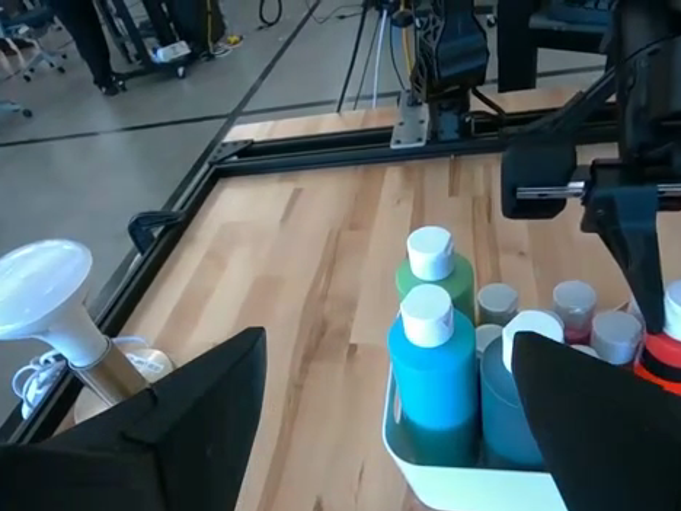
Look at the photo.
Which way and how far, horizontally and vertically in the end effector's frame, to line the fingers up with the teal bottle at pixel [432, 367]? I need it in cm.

3.5cm to the right and 8.0cm down.

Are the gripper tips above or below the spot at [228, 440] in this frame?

Above.

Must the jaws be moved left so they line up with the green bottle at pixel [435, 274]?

No.

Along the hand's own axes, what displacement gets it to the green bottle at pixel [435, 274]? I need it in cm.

4.2cm to the right, 4.6cm down and 16.8cm forward.

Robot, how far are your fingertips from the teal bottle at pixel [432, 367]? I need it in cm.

Roughly 14.8cm.

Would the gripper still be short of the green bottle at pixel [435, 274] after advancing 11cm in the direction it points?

Yes.

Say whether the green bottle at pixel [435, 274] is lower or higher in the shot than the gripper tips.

Higher.

